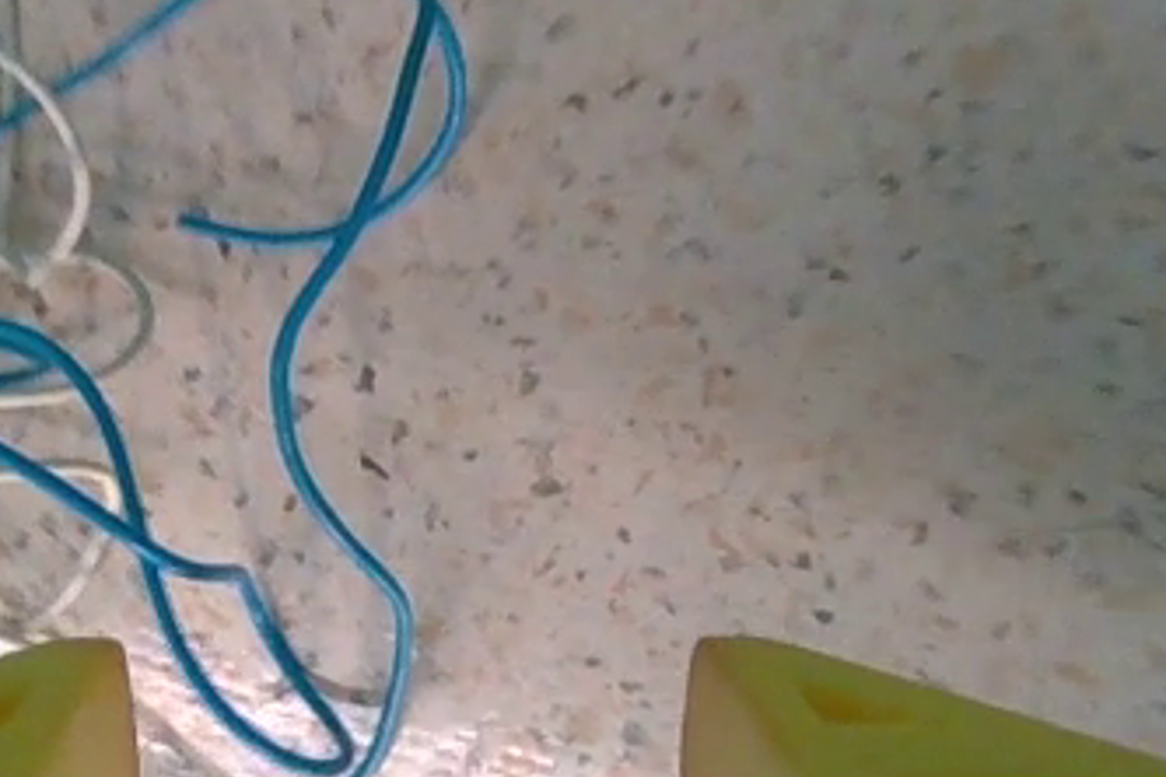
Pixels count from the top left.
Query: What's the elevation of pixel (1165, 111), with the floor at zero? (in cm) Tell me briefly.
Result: It's 0.0 cm up.
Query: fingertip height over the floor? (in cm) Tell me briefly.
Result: The tips are 5.9 cm up.
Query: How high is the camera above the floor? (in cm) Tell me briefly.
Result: The camera is at 14.5 cm.
